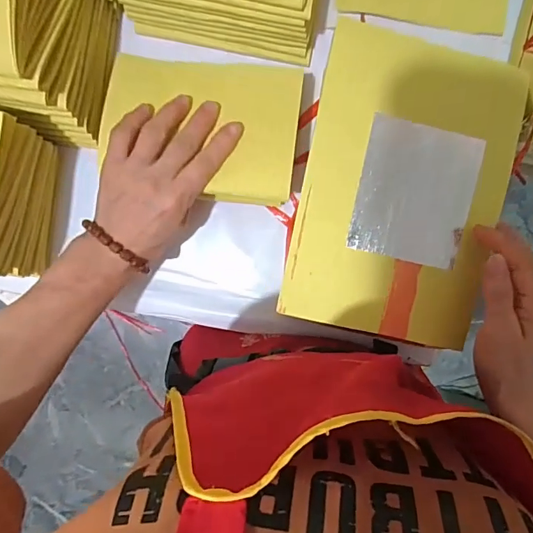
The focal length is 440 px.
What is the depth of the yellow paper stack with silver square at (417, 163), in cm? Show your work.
Edges: (435, 45), (369, 334)
Actual size ≈ 22.9 cm
Apparent size = sqrt((435 - 369)^2 + (334 - 45)^2) = 296 px
Distance = focal length * actual size / apparent size = 440 * 22.9 / 296 = 34.0 cm
